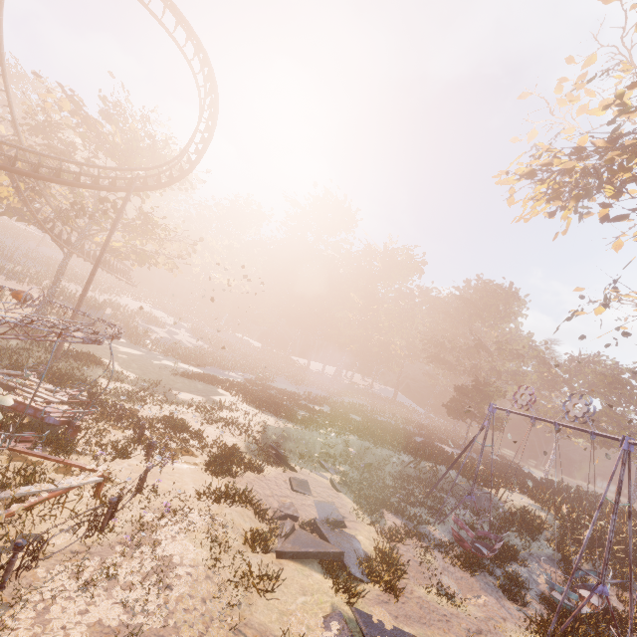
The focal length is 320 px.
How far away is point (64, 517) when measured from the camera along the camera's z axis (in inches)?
279

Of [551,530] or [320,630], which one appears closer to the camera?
[320,630]

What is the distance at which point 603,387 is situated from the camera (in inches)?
1629

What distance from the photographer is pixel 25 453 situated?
7.90 metres

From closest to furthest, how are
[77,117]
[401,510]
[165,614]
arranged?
[165,614]
[401,510]
[77,117]

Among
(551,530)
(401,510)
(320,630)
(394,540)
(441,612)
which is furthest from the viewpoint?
(551,530)

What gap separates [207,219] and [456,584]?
211 feet

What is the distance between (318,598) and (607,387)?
50542mm

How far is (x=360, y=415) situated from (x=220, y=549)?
1259 inches

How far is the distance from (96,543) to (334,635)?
17.5 ft

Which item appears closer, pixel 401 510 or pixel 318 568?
pixel 318 568

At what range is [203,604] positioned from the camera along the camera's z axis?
6.18 m

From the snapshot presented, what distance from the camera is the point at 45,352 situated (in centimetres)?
1798

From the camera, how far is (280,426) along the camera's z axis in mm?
19672

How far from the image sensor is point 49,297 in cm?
2688

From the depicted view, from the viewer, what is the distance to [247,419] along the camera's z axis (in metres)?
18.9

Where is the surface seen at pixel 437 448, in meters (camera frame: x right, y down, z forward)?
(11.78, 12.87, 31.55)

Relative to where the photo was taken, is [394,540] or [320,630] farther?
[394,540]

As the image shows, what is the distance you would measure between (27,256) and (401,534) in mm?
57702

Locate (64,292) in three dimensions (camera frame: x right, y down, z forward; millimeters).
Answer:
(-28195, -2924, 35312)

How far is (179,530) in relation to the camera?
7.93 m

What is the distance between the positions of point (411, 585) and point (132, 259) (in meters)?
33.9

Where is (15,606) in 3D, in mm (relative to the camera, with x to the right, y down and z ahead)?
(-4635, 4407, 4871)
